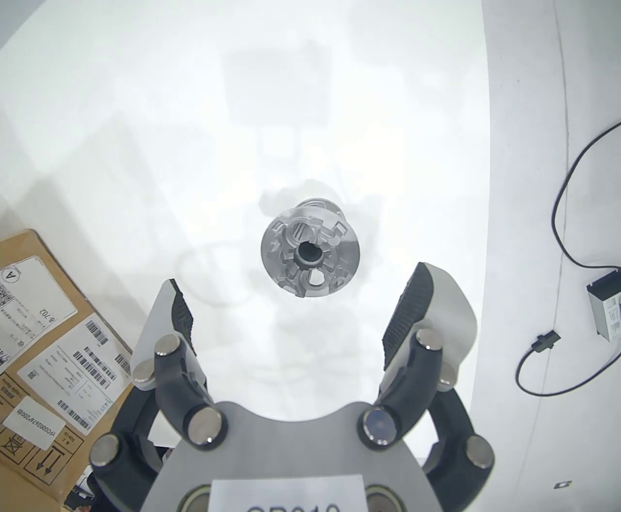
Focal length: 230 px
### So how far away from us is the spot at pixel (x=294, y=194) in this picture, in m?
It's roughly 0.174 meters from the lens.

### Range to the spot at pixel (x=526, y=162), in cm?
I'd estimate 63.2 centimeters.

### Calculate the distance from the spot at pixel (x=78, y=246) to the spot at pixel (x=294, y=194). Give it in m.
~0.231 meters

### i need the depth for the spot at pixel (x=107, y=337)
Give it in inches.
10.5 inches.

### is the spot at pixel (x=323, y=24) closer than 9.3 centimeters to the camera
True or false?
False

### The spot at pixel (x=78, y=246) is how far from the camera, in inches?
Close to 9.1 inches.

